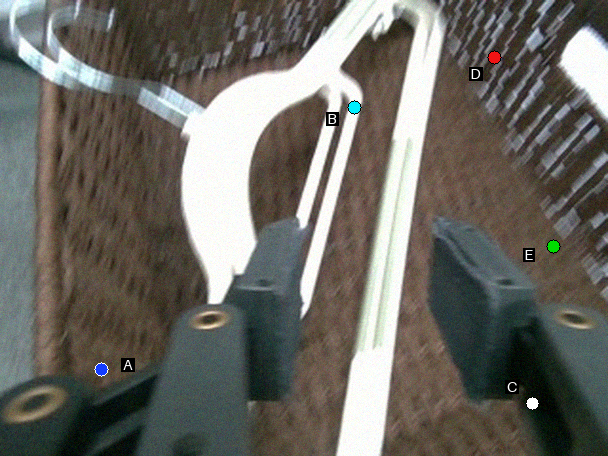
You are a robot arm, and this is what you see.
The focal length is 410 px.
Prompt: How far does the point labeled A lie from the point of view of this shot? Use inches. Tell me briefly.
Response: I'd say 5.9 inches.

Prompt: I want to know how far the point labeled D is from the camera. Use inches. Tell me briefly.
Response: Maybe 10.9 inches.

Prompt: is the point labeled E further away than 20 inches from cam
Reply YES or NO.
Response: NO

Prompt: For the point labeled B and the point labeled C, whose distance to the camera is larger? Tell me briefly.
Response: The point labeled B, I'd say.

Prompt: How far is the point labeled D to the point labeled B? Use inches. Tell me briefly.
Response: ~4.0 inches

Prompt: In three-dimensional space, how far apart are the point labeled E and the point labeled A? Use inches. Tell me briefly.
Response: Straight line: 9.8 inches.

